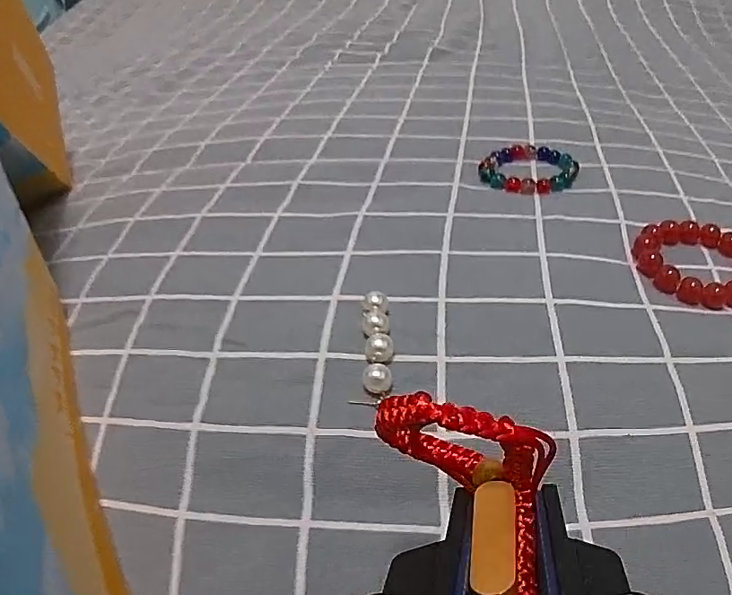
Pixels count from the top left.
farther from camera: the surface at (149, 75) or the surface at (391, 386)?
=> The surface at (149, 75)
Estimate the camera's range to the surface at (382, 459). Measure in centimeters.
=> 19.7 cm
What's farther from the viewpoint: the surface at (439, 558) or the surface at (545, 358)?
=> The surface at (545, 358)
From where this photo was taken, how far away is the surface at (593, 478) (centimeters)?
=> 17.9 cm
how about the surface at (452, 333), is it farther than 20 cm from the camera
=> Yes
